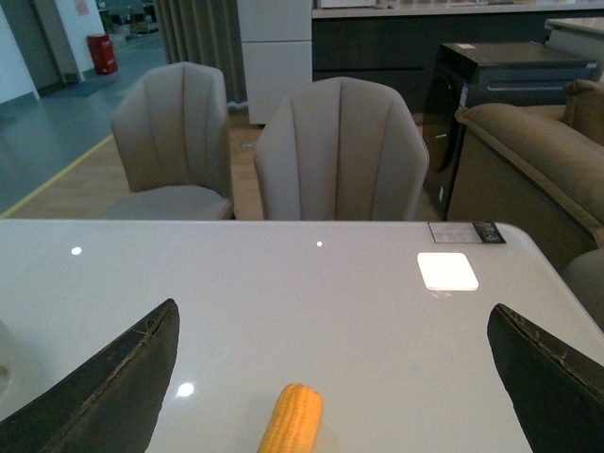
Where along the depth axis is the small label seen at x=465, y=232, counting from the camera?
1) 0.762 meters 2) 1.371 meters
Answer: 1
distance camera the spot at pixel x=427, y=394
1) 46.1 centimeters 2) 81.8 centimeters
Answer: 1
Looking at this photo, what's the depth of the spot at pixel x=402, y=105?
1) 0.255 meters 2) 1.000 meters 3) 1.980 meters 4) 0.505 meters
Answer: 2
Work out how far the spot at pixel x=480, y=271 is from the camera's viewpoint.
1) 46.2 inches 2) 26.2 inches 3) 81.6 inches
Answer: 2
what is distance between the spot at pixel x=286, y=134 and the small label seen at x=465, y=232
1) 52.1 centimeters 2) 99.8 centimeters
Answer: 1
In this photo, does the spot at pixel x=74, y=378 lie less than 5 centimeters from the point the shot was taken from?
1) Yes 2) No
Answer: 2
